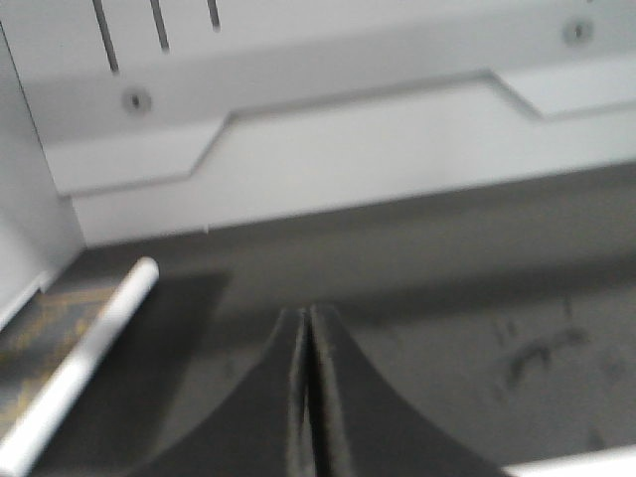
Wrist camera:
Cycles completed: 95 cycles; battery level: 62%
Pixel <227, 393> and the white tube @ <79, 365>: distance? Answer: 18.2 centimetres
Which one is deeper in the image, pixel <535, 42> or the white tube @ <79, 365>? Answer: pixel <535, 42>
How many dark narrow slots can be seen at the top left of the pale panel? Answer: Three.
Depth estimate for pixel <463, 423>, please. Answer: 43.4 centimetres
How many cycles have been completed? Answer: 95 cycles have been completed.
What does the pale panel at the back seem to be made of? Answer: Painted metal or plastic.
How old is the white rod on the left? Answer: Can't tell from the photo.
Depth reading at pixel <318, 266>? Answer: 78.4 centimetres
